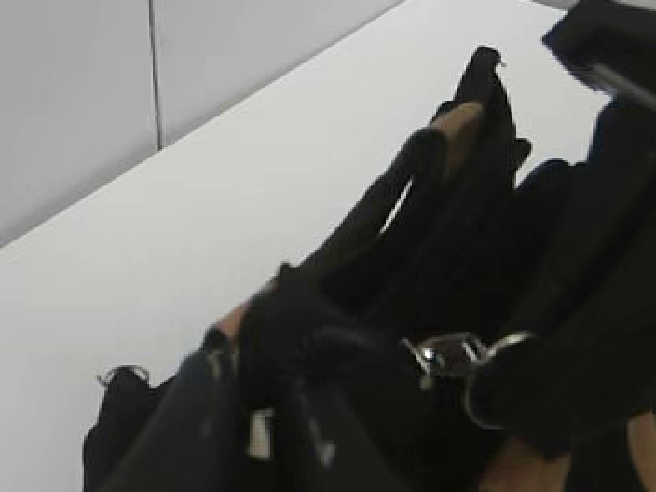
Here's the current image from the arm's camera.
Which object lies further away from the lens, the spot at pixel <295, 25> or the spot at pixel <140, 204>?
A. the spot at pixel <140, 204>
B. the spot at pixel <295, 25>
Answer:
B
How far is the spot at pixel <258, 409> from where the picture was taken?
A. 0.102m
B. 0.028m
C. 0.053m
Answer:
A
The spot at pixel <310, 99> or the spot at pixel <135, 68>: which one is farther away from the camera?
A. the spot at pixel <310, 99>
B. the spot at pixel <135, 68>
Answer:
A
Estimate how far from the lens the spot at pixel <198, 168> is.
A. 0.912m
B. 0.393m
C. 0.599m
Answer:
C
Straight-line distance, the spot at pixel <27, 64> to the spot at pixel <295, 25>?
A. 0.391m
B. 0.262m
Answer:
B
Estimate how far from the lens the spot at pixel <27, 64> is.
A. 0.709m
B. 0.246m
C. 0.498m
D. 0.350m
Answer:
C
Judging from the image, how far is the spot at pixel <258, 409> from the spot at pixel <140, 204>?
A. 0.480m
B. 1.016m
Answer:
A
